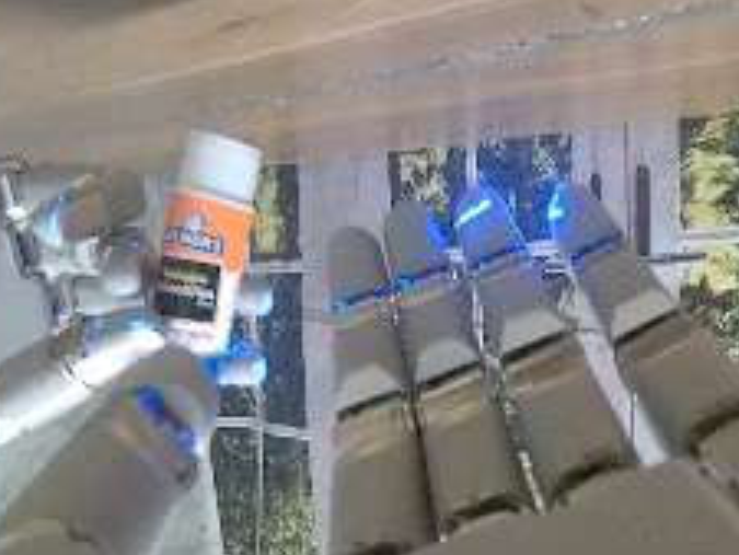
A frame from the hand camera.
How far would I have to move to get from point (280, 359) to point (244, 110) in a straight line, in m?
=> 0.464m
How far would I have to move to get from point (343, 54) to point (195, 550) in a straight line, in m?
=> 0.893m
How far would I have to move to get from point (445, 44) to point (211, 41) in a straight line, in m?
=> 0.130m
Does the gap between the lens and point (211, 41) exceed 0.27m?
=> yes
What depth does the camera see point (195, 550) at, in m?
=> 1.145m
Which of point (165, 41) and point (280, 359) is at the front, depth-wise?
=> point (165, 41)
